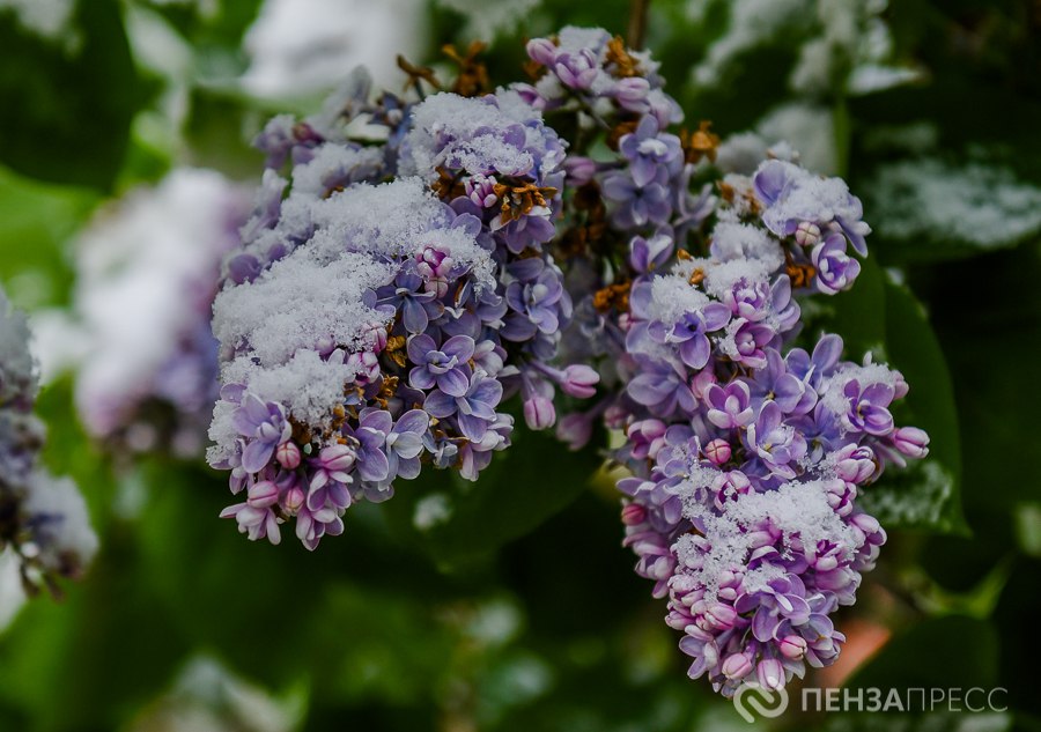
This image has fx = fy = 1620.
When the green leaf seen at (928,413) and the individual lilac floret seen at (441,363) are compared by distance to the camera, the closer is the individual lilac floret.
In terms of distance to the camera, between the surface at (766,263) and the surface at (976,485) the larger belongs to the surface at (976,485).
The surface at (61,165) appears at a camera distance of 65.5 cm.
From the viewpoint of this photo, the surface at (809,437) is 42.9 cm away.
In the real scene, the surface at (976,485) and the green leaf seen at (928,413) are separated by 11.8 cm, point to point.
